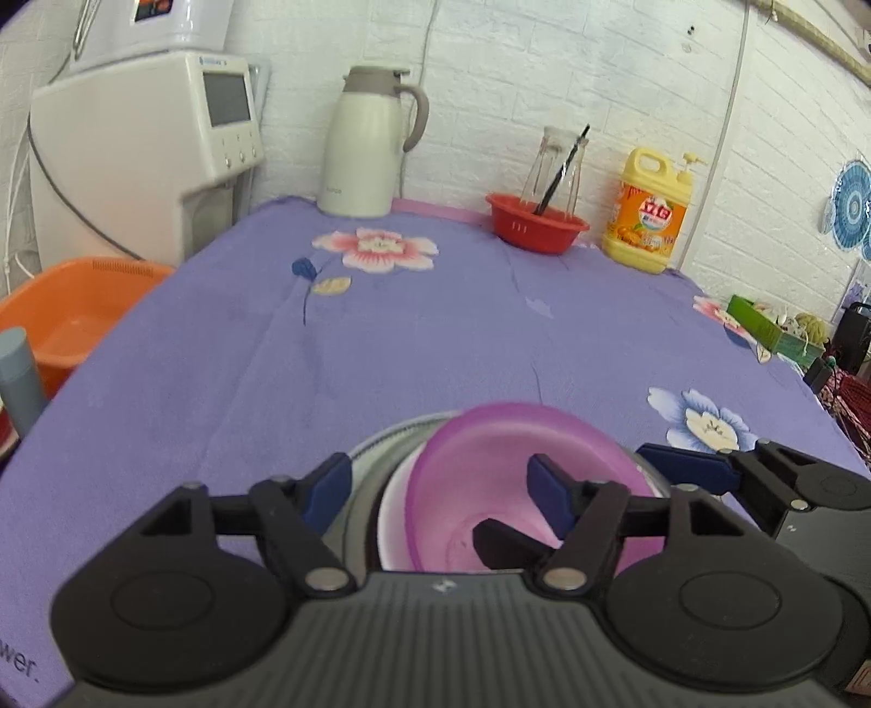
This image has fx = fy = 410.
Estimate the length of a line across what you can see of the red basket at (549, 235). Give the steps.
Real size ≈ 13.9 cm
Opposite edges: (492, 213), (574, 240)
Size in the image = √((574 − 492)² + (240 − 213)²) = 86 px
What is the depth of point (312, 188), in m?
0.694
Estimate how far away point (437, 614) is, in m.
0.051
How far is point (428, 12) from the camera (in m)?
0.520
